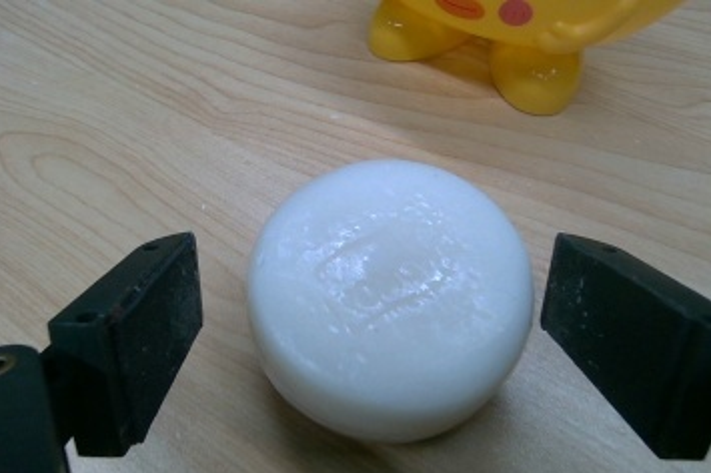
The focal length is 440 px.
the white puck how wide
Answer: 2.4 inches.
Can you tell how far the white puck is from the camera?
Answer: 3.6 inches.
